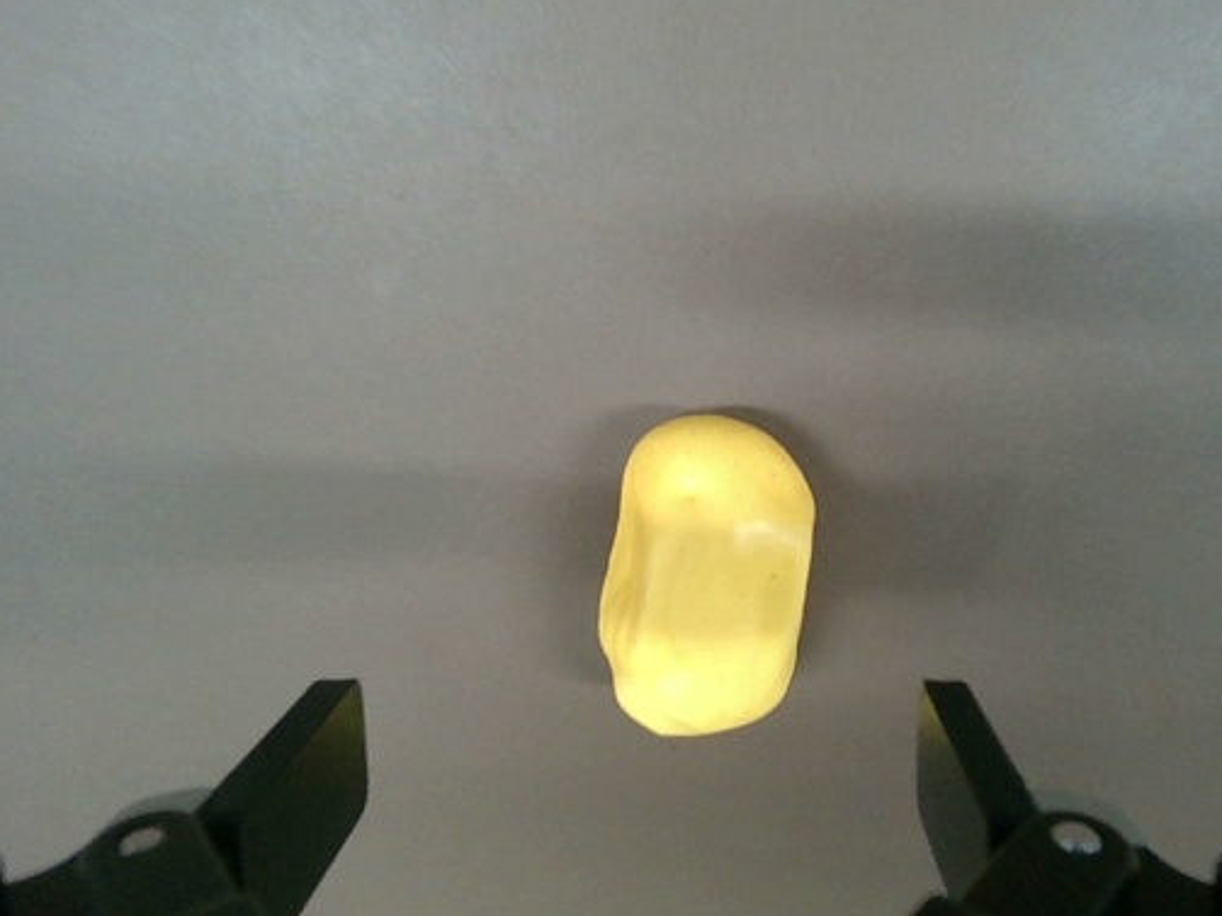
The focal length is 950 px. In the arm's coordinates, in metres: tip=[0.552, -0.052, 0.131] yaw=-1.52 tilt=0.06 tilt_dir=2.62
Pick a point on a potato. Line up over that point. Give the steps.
Potato: at (708, 574)
Spot straight below the gripper: (668, 605)
Gap right in the image ≈ 0.009 m
Gap up in the image ≈ 0.008 m
Image right, in the arm's axes = (cos(yaw), sin(yaw)) = (cos(-1.52), sin(-1.52)) = (0.051, -0.999)
Image up, in the arm's axes = (-sin(yaw), cos(yaw)) = (0.999, 0.051)
Move = gap right × image right + gap up × image up = 0.009 × (0.051, -0.999) + 0.008 × (0.999, 0.051) = (0.008, -0.009) m
Goal = tip + move = (0.552, -0.052) + (0.008, -0.009) = (0.560, -0.061) m
Distance to move = √(0.008² + (-0.009)²) = 0.012 m
Lined up before moving (within 0.02 m)? 0.012 < 0.02, so yes
